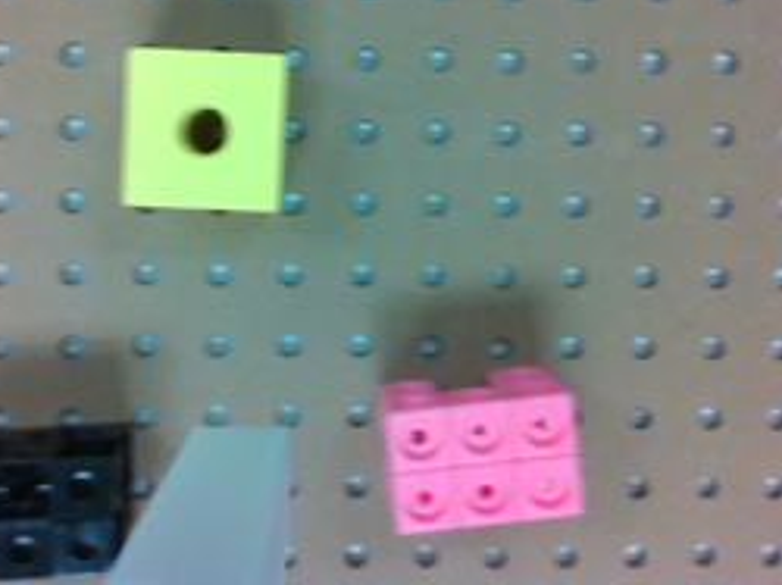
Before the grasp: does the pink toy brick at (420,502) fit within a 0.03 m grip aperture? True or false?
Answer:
true
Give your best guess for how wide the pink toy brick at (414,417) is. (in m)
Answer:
roughly 0.020 m
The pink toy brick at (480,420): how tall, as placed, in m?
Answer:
roughly 0.040 m
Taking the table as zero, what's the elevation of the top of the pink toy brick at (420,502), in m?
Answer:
roughly 0.041 m
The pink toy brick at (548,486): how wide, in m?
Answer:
roughly 0.021 m
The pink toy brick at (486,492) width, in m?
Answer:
roughly 0.020 m
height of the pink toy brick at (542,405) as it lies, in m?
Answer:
roughly 0.040 m
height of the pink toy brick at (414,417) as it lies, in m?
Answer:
roughly 0.040 m
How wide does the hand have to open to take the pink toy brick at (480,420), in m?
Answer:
roughly 0.019 m
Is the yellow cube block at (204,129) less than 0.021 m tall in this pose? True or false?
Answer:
false
